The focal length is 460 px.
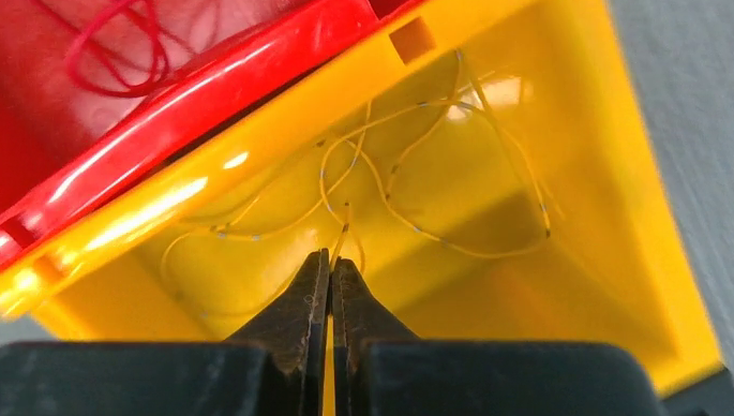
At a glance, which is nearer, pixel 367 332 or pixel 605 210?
pixel 367 332

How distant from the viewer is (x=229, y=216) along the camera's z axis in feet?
0.58

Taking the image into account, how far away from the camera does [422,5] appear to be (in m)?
0.09

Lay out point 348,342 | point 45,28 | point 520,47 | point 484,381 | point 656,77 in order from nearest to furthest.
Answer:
point 484,381, point 348,342, point 520,47, point 45,28, point 656,77

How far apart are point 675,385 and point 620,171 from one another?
0.07m

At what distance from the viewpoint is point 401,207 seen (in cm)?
18.5

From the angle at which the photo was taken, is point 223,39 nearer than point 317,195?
Yes

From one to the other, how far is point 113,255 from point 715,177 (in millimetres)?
223

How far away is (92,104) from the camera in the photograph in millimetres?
157

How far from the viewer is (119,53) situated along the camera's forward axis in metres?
0.15

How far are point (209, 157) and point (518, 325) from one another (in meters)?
0.12

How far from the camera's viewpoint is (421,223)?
0.620ft

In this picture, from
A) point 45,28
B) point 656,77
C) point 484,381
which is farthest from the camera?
point 656,77

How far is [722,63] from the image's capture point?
0.591 ft

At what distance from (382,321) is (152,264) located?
124 mm

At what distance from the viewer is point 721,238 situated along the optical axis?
0.686ft

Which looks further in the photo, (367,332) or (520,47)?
(520,47)

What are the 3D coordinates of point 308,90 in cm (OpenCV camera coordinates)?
(-1.1, -2.2, 8.9)

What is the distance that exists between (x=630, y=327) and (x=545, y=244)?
5.2cm

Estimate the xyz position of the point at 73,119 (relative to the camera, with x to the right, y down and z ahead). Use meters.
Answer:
(-0.104, -0.031, 0.158)

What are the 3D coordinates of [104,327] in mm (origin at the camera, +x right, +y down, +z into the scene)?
(-87, 39, 146)

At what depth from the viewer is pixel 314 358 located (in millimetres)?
72
